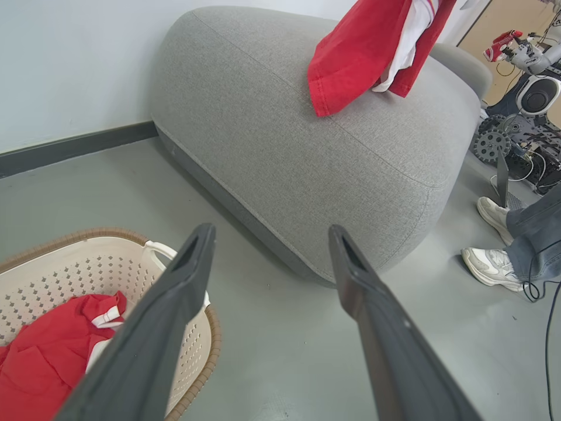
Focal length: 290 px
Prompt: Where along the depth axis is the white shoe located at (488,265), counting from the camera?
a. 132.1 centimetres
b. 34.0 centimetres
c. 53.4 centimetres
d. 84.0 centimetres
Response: d. 84.0 centimetres

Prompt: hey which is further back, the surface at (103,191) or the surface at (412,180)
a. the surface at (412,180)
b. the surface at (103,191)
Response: b. the surface at (103,191)

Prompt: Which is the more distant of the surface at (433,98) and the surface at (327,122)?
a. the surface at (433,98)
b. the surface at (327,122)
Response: a. the surface at (433,98)

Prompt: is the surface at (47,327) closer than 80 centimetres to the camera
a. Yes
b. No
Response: a. Yes

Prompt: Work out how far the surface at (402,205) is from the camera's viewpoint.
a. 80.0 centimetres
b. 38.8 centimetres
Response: b. 38.8 centimetres

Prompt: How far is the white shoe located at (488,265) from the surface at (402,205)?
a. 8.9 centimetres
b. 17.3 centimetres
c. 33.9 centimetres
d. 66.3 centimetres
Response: d. 66.3 centimetres

